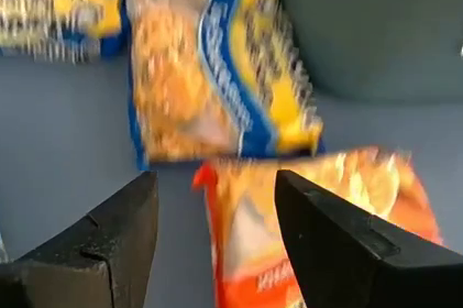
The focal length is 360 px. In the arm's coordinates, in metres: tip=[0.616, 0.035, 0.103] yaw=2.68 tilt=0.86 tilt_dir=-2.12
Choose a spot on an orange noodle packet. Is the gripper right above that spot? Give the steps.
Orange noodle packet: pixel (256, 243)
Spot straight below the gripper: (195, 244)
Offset right in the picture ~ 0.024 m
Offset up in the picture ~ -0.005 m
Picture right, in the arm's axes = (cos(yaw), sin(yaw)) = (cos(2.68), sin(2.68)) = (-0.895, 0.445)
Picture up, in the arm's axes = (-sin(yaw), cos(yaw)) = (-0.445, -0.895)
Move = offset right * picture right + offset up * picture up = 0.024 * (-0.895, 0.445) + (-0.005) * (-0.445, -0.895) = (-0.019, 0.015) m
Target = tip + move = (0.616, 0.035) + (-0.019, 0.015) = (0.597, 0.050) m
Distance to move = sqrt((-0.019)**2 + 0.015**2) = 0.024 m
Lined up (within 0.02 m)? 0.024 >= 0.02, so no
